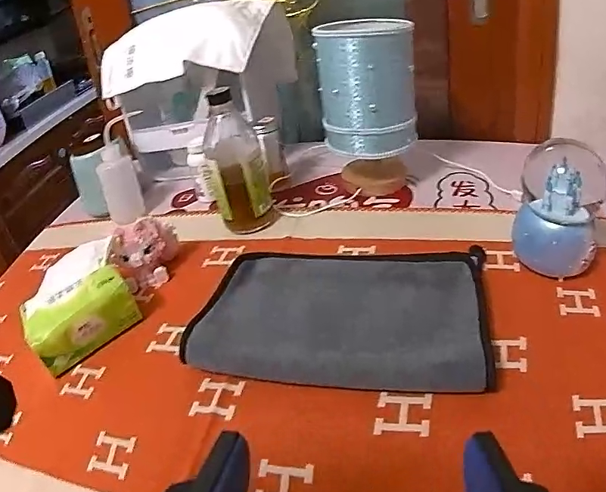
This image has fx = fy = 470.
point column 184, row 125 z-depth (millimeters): 748
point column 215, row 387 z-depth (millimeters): 423
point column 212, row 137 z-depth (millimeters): 573
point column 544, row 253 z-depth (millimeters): 452
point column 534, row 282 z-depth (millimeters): 469
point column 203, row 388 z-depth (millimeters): 425
